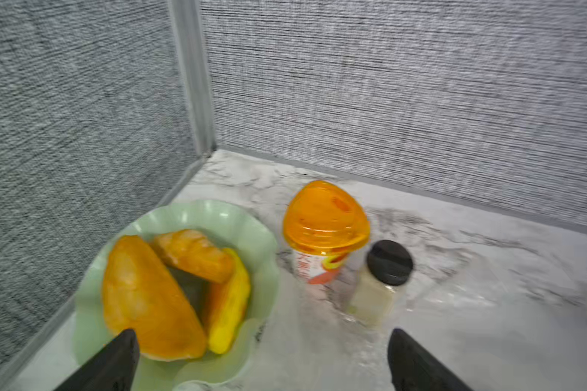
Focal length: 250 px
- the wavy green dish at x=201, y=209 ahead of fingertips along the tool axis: 25 cm
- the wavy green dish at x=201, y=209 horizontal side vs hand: Left
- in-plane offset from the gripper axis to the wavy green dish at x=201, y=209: Left: 8 cm; down: 9 cm
